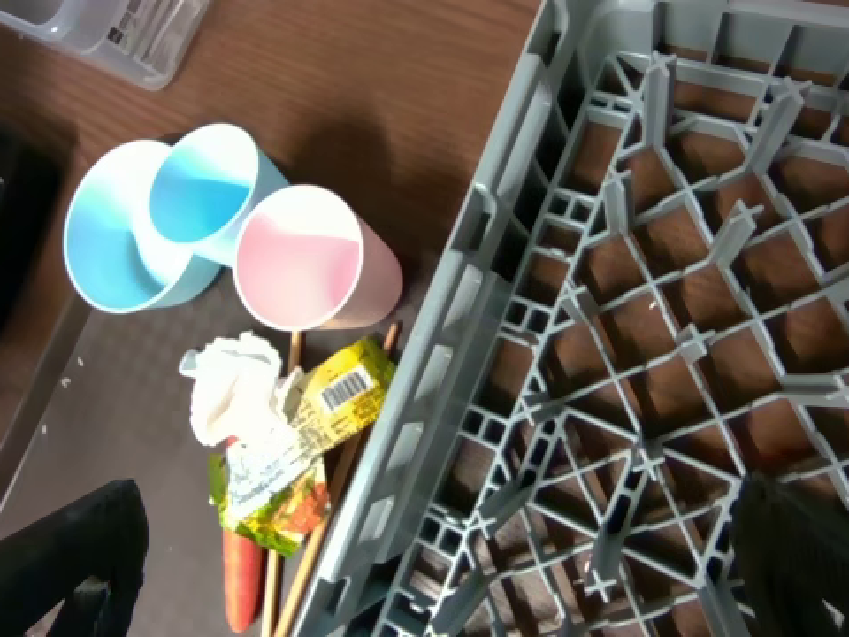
How far off are the gripper fingertips from the light-blue cup near column 218, row 176? Answer in m. Format: JSON

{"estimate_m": 0.31}

Determine the left-right offset of the pink cup near column 315, row 262 from the fingertips. Answer in m. Format: JSON Count right as positive.

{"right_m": -0.08}

How far forward must the end effector still travel before its fingertips come level with the pink cup near column 315, row 262? Answer in m. Format: JSON

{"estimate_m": 0.24}

